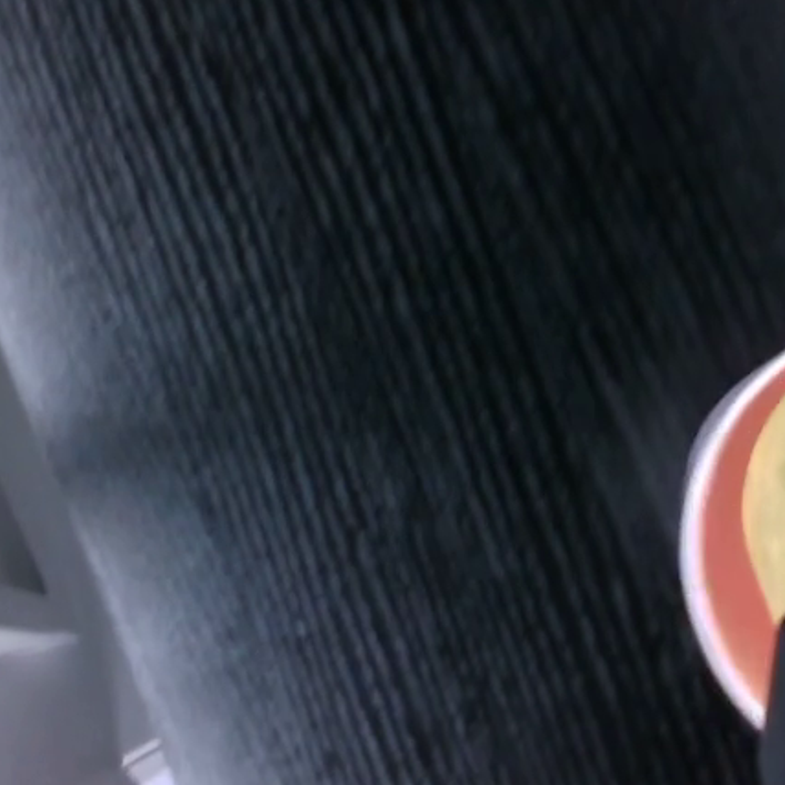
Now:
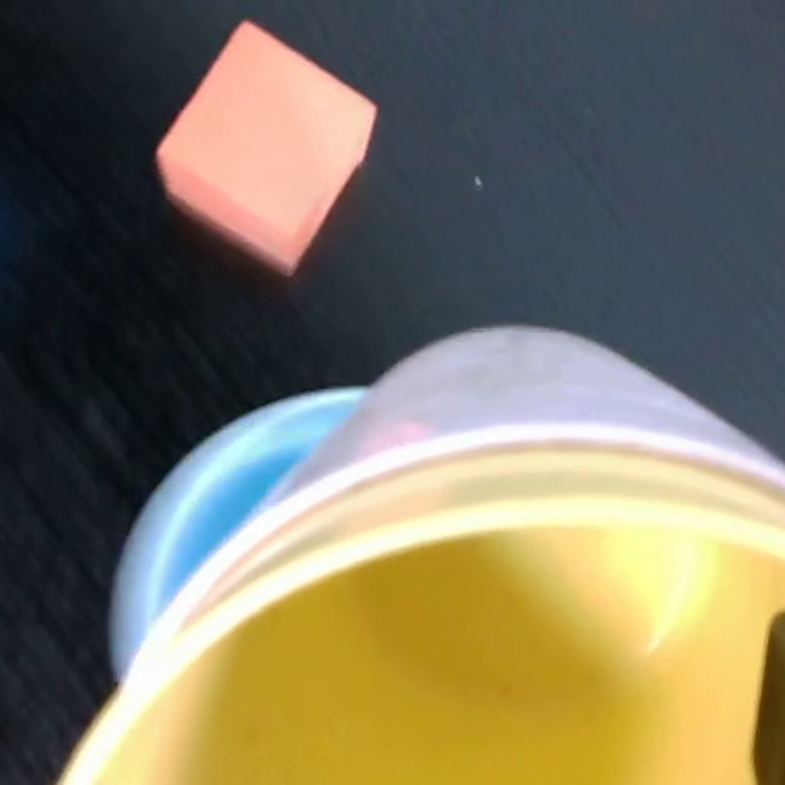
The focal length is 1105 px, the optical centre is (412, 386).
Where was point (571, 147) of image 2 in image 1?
out of view
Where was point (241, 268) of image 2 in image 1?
out of view
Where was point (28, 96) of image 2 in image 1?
out of view
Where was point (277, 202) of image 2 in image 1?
out of view
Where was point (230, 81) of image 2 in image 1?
out of view
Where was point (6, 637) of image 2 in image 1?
out of view
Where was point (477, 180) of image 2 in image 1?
out of view
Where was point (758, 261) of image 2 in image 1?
out of view
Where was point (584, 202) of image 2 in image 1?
out of view
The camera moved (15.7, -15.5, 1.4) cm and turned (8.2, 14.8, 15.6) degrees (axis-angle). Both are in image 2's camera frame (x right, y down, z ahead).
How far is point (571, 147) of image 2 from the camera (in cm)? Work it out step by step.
Match in image 1: out of view, so can't triangulate
Estimated depth ≈ 28.3 cm
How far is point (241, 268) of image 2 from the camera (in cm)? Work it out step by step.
Match in image 1: out of view, so can't triangulate
Estimated depth ≈ 27.0 cm
